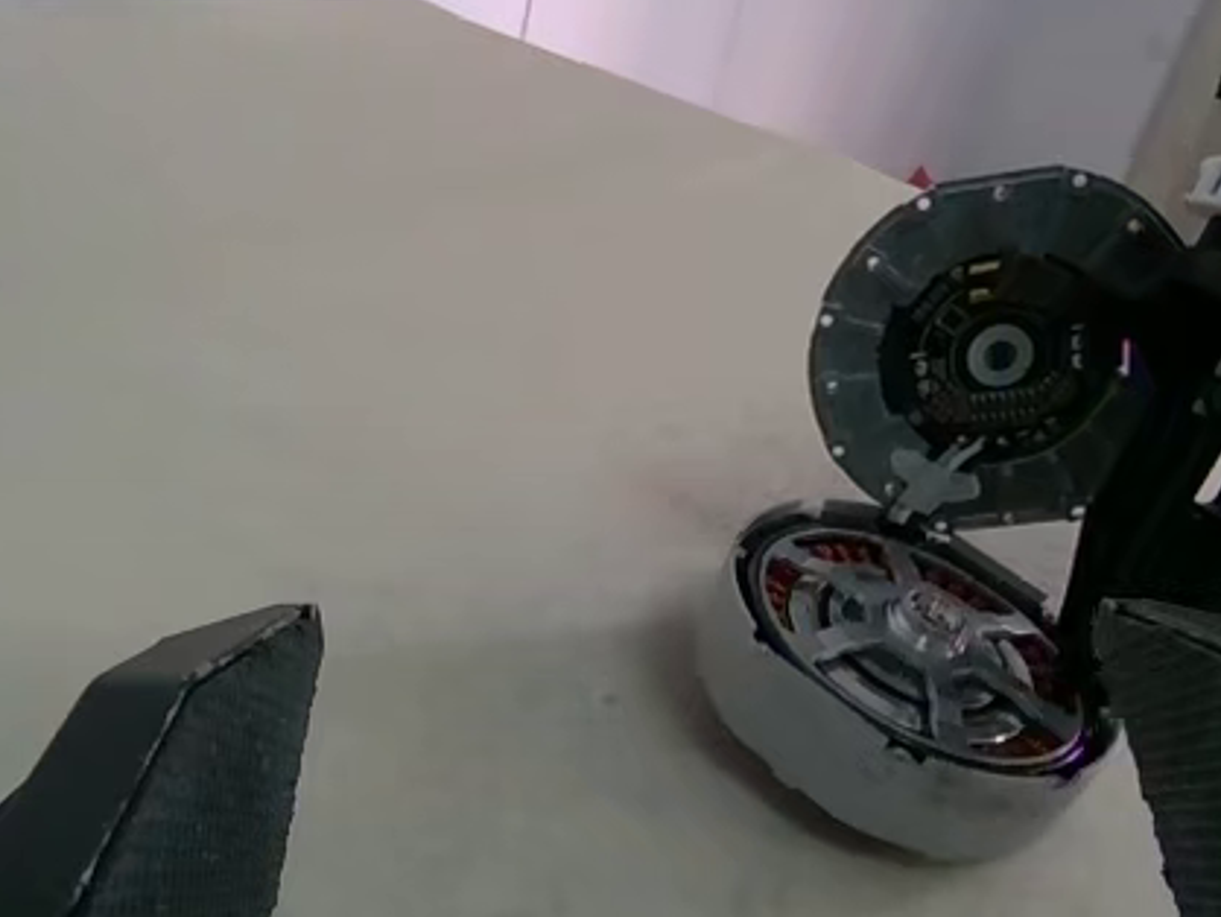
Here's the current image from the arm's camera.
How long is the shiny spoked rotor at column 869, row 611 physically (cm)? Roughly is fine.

8 centimeters

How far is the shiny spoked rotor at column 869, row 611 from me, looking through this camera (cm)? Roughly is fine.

26 centimeters

